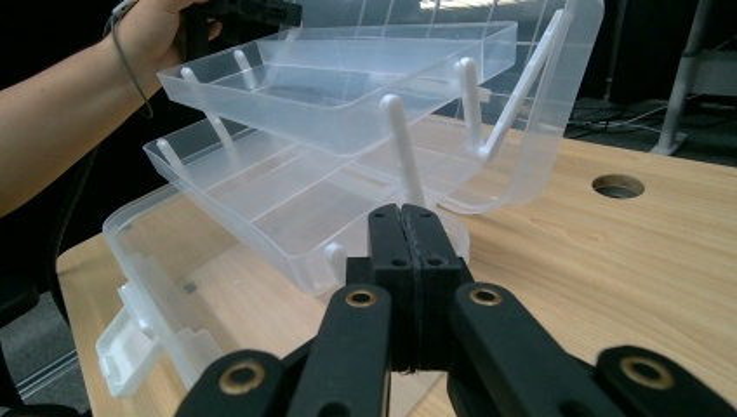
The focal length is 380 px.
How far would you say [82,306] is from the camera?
1.437ft

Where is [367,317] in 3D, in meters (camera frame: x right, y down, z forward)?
(0.000, 0.019, 0.065)

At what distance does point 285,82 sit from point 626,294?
376mm

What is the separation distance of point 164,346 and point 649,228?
16.43 inches

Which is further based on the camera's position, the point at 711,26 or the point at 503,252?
the point at 711,26

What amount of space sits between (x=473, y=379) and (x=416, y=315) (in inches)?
0.67

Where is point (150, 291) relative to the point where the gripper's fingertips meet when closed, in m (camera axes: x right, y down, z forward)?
(-0.171, 0.055, 0.168)

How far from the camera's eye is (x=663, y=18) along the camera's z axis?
1.593m

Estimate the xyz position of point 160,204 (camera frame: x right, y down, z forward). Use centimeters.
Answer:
(-22.0, -0.4, 39.9)

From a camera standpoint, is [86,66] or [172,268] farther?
[172,268]

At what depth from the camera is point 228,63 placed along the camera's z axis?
0.396 metres

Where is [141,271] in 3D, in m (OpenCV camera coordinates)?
(-0.180, 0.051, 0.300)

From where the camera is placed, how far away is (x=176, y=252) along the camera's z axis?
0.423 metres

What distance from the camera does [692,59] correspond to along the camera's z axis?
1286 millimetres

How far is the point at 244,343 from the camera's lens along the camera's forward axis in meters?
0.342

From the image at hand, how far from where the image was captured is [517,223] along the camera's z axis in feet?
1.312

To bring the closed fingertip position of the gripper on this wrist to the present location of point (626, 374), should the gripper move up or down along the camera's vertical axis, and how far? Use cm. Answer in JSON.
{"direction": "down", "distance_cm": 1.6}

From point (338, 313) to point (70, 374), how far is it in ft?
5.258

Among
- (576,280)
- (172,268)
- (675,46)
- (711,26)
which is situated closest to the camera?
(576,280)

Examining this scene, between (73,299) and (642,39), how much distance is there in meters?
2.177

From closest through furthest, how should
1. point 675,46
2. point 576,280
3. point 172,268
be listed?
point 576,280 < point 172,268 < point 675,46

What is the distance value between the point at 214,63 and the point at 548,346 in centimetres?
41.1

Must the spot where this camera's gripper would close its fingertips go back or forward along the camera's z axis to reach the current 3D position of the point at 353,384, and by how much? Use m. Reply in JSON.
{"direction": "back", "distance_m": 0.062}

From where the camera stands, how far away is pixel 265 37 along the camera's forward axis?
426 millimetres

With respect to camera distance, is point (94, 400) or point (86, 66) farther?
point (86, 66)

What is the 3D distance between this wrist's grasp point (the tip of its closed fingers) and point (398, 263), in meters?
0.031

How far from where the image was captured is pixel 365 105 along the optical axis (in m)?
0.176
